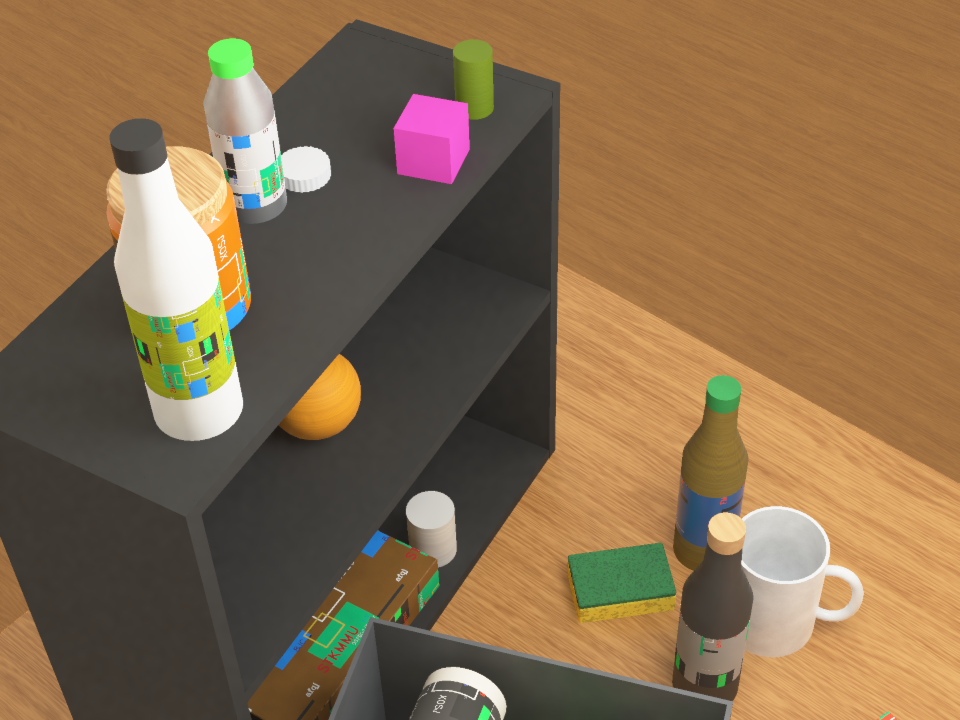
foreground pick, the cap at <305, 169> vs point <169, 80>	cap at <305, 169>
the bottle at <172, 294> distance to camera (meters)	0.95
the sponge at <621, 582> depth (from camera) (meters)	1.49
